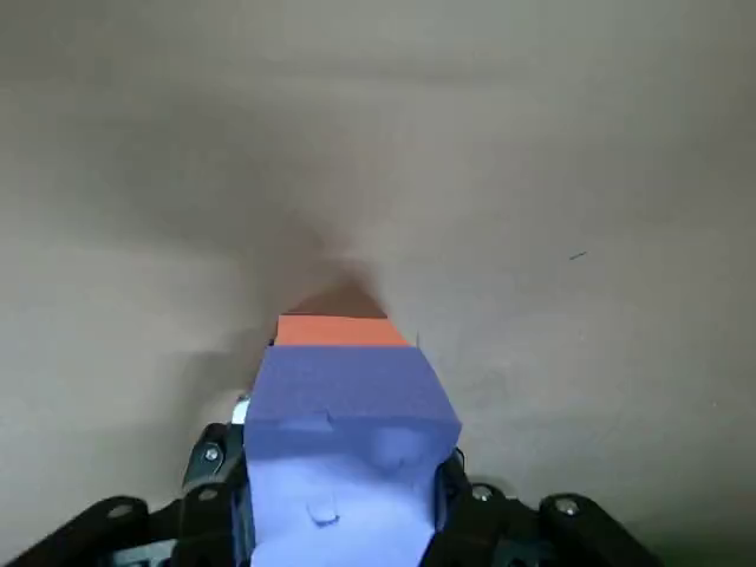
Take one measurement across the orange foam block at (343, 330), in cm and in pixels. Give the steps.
Real size ≈ 6.0 cm
Edges: (278, 329), (398, 331)
Size in the image = sqrt((398 - 278)^2 + (331 - 329)^2) = 120 px
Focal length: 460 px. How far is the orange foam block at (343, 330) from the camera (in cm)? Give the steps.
Depth = focal length * real size / size in the image = 460 * 6.0 / 120 = 23.0 cm
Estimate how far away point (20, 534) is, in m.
0.24
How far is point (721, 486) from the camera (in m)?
0.31
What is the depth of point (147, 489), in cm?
25.0
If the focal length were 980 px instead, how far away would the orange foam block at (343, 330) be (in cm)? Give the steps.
Depth = focal length * real size / size in the image = 980 * 6.0 / 120 = 49.0 cm
